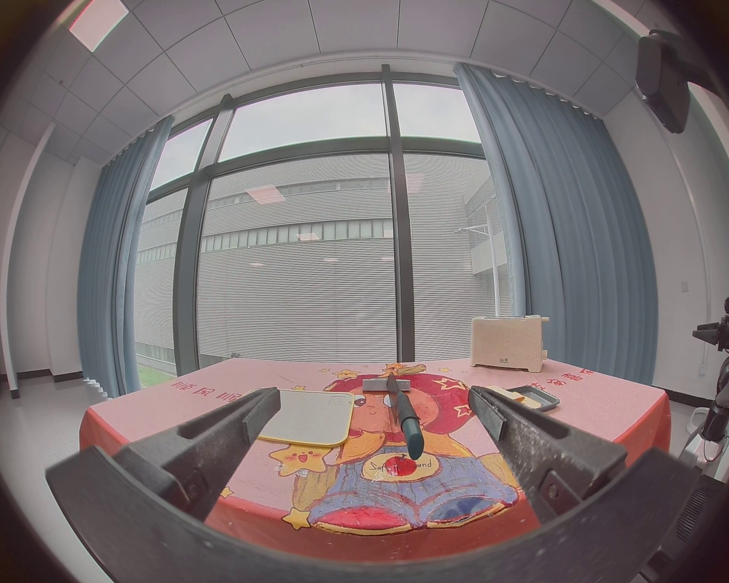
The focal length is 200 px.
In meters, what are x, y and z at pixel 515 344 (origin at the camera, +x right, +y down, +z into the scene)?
(0.451, 0.159, 0.521)

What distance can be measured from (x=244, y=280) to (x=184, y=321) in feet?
1.756

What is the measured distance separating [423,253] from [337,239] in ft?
1.578

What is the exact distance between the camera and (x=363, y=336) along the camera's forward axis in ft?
3.550

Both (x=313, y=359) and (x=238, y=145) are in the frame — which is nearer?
(x=313, y=359)

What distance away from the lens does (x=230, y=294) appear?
3.839 feet

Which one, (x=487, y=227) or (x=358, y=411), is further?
(x=487, y=227)

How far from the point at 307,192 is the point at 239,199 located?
0.517m

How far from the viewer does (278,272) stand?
3.763 ft

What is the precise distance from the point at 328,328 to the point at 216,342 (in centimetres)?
78.9

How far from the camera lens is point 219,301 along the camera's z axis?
3.857 ft

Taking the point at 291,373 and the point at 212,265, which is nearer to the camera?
the point at 291,373

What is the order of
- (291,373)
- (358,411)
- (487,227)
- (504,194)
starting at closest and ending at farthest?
(358,411)
(291,373)
(504,194)
(487,227)

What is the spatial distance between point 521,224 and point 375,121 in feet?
3.749

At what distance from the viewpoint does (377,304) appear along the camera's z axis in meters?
1.088

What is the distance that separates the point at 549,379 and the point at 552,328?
56.1 centimetres

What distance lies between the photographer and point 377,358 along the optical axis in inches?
42.04

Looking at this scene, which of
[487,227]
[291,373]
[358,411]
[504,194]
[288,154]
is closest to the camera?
[358,411]

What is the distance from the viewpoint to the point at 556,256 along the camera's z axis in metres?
0.781

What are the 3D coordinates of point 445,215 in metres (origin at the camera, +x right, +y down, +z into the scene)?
(0.464, -0.436, 1.100)

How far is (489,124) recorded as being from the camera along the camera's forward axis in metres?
0.952

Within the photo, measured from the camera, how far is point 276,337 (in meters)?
1.121

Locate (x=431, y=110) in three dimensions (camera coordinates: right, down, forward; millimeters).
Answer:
(485, -1324, 1161)
